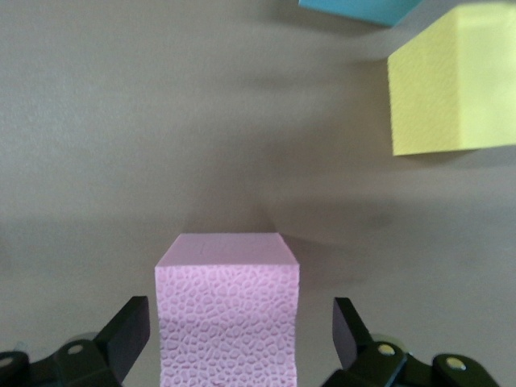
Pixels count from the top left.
My fingers need to get to the pink block seen at (226,311). Left or right, up or down, forward or back, by how much each? Left: 0.3 cm, up: 1.9 cm, back: 3.7 cm.
